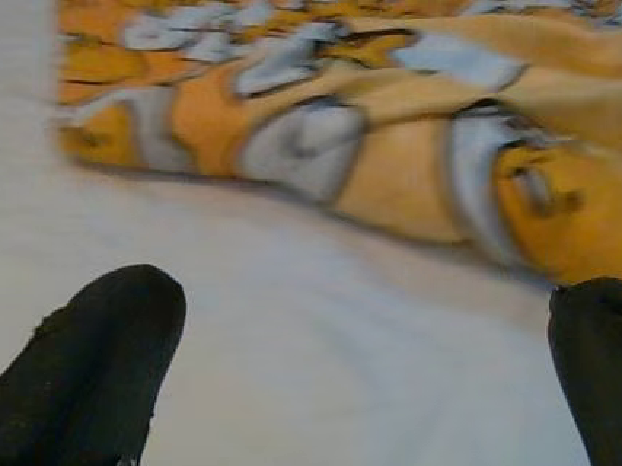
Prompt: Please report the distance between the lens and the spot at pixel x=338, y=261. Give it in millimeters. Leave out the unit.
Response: 365

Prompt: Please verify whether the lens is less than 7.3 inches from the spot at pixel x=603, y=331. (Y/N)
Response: Y

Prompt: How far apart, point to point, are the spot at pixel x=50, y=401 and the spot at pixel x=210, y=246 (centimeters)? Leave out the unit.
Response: 32.7

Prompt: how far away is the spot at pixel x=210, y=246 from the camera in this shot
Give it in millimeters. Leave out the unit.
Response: 388

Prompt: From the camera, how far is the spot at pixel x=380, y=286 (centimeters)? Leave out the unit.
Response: 34.6

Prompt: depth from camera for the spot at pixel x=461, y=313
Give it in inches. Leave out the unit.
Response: 12.8

